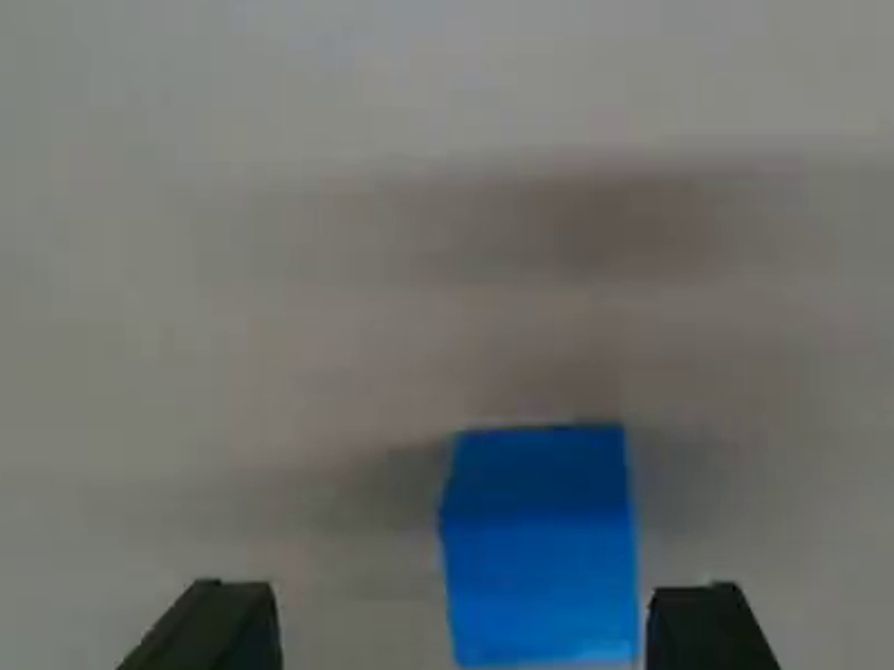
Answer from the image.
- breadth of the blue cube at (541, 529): 48 mm.
